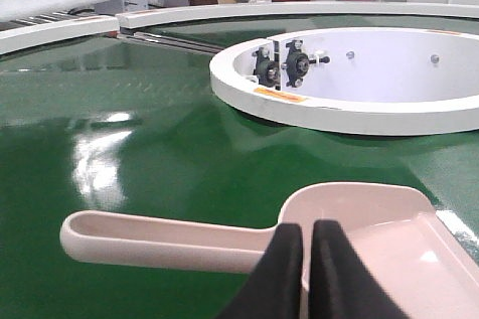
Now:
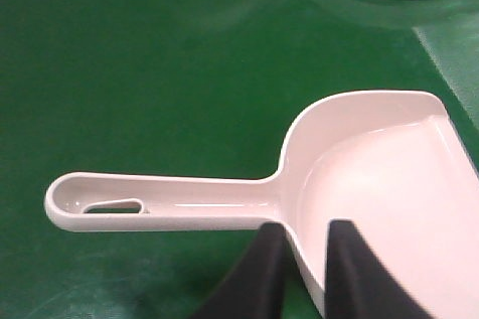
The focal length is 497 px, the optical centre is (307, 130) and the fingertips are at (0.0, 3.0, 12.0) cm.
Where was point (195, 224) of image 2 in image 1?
[196, 259]
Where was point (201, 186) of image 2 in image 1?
[203, 234]
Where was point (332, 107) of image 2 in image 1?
[325, 193]
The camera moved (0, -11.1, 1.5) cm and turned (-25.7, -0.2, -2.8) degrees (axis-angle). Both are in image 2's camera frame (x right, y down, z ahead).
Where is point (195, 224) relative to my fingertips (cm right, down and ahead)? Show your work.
Same point in image 1: (196, 259)
Lens distortion: small
Corrected for the turn = (196, 259) rotated by (25.7, 0.2, 2.8) degrees = (198, 27)
Shift in y = 27 - 224 = -197 px
Pixels from centre = 27 - 130 = -103 px
Depth = (focal length * move down - pixels from centre * move ahead) / shift = (497 * (-11.1) - (-103) * 1.5) / (-197) = (-5516.7 - (-154.5)) / (-197) = -5362.2 / (-197) = 27.2 cm
Right of the camera = (x - centre x) * depth / focal length = (195 - 307) * 27.2 / 497 = -6.1 cm
Down from the camera = (y - centre y) * depth / focal length = (224 - 130) * 27.2 / 497 = 5.1 cm
Offset = (right, down, depth) - fingertips = (-6.1, 5.1, 27.2) - (0.0, 3.0, 12.0) = (-6.1, 2.1, 15.2) cm
Between the fingers? no
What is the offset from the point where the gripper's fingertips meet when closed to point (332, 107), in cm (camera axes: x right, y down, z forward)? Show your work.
Same point in image 1: (325, 193)
Lens distortion: small
Corrected for the turn = (325, 193) rotated by (25.7, 0.2, 2.8) degrees = (330, -35)
Shift in y = -35 - 107 = -142 px
Pixels from centre = -35 - 130 = -165 px
Depth = (focal length * move down - pixels from centre * move ahead) / shift = (497 * (-11.1) - (-165) * 1.5) / (-142) = (-5516.7 - (-247.5)) / (-142) = -5269.2 / (-142) = 37.1 cm
Right of the camera = (x - centre x) * depth / focal length = (332 - 307) * 37.1 / 497 = 1.9 cm
Down from the camera = (y - centre y) * depth / focal length = (107 - 130) * 37.1 / 497 = -1.7 cm
Offset = (right, down, depth) - fingertips = (1.9, -1.7, 37.1) - (0.0, 3.0, 12.0) = (1.9, -4.7, 25.1) cm
Between the fingers? no
